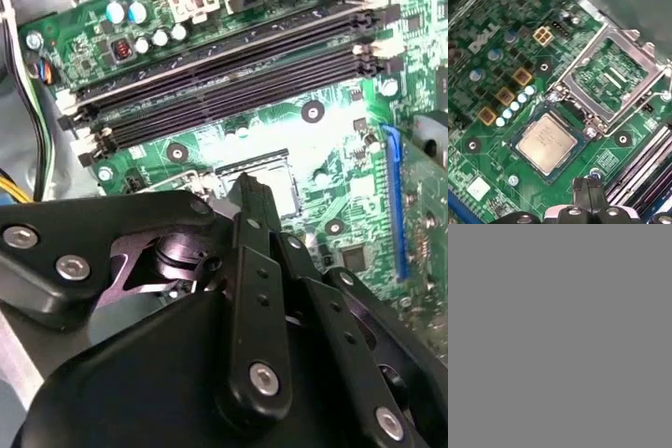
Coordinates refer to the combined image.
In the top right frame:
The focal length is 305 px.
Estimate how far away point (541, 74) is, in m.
0.216
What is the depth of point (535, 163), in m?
0.211
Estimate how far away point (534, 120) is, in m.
0.211
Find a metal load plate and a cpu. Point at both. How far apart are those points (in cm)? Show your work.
Metal load plate: at (613, 74), depth ~ 21.6 cm
Cpu: at (546, 142), depth ~ 21.0 cm
Offset in the image plane ~ 6.6 cm
Depth offset = 21.6 - 21.0 = 0.6 cm
Distance = sqrt(offset in the image plane**2 + depth offset**2) = sqrt(6.6**2 + 0.6**2) = 6.6 cm
